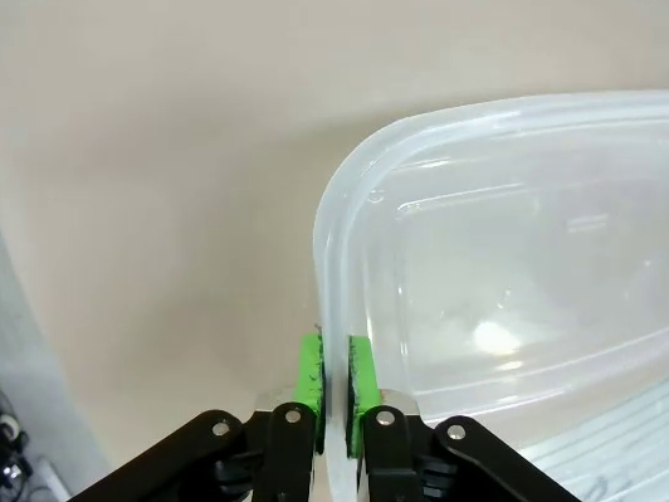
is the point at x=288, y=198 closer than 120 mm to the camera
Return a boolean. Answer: False
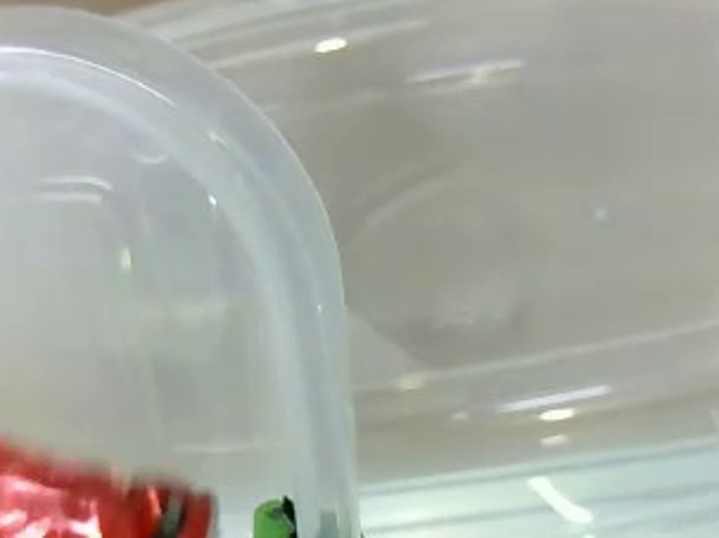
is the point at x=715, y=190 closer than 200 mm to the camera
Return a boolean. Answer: False
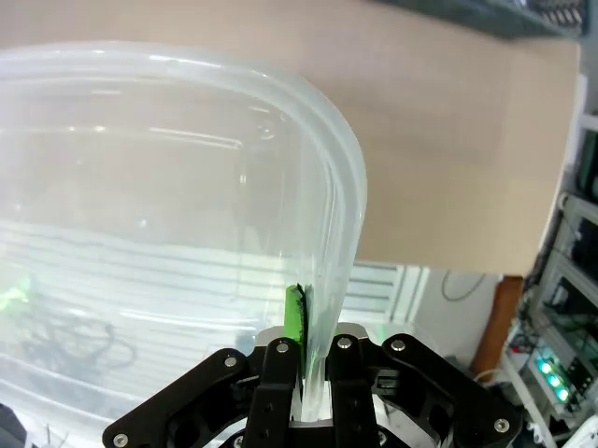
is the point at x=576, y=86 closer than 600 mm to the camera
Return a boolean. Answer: True
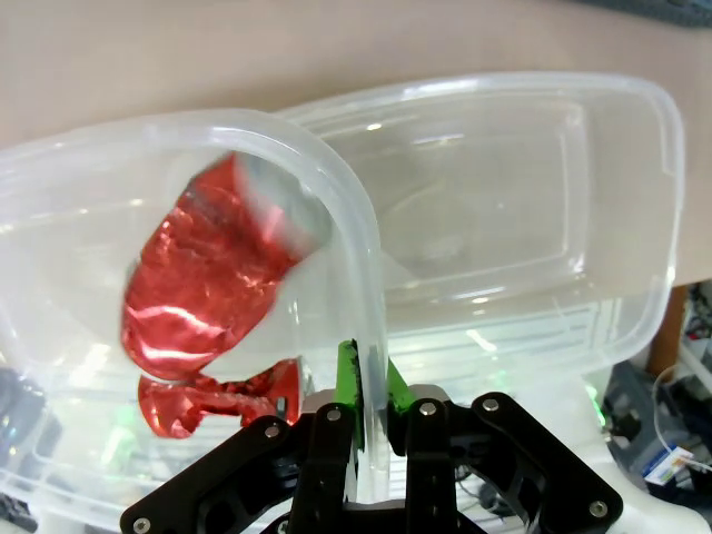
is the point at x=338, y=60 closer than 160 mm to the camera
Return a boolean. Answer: False
